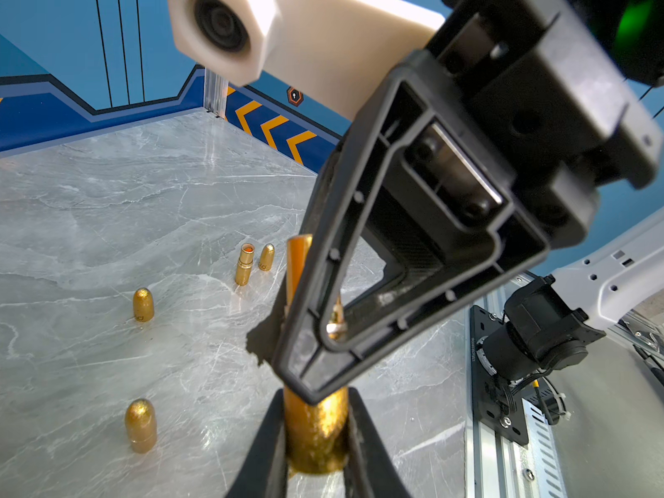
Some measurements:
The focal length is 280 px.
1. Can you see whether the lipstick at 316,427 or the spot at 93,248 is farther from the camera? Answer in a sentence.
I'd go with the spot at 93,248.
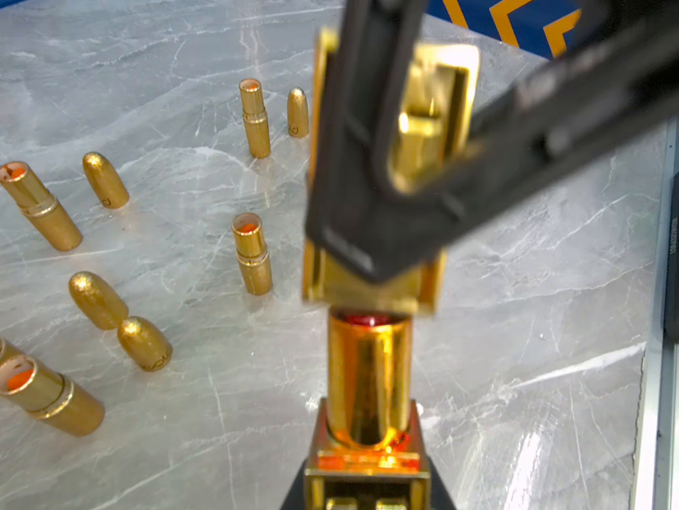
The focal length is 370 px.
2. Can you see whether the spot at 421,313 or the spot at 308,359 is farther from the camera? Answer in a sentence.
I'd go with the spot at 308,359.
